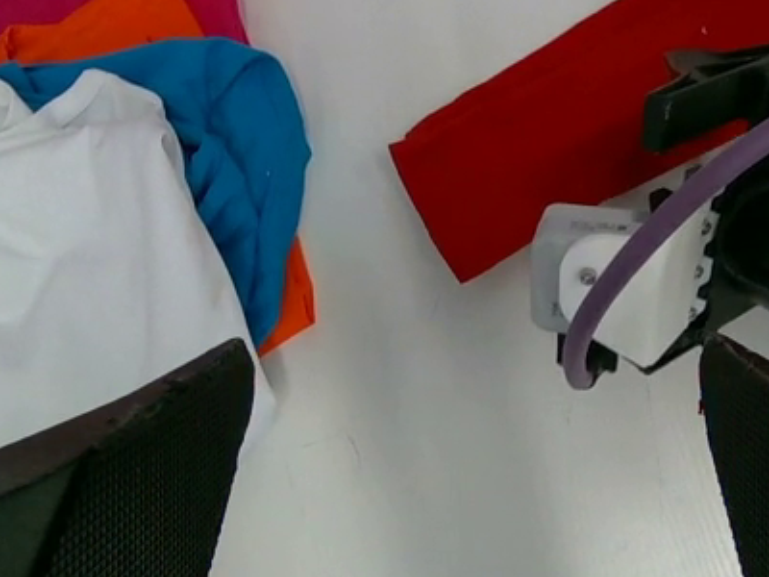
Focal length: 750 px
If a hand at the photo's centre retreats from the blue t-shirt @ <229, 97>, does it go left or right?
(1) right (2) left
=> 1
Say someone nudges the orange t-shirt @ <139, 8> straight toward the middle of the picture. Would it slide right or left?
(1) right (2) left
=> 1
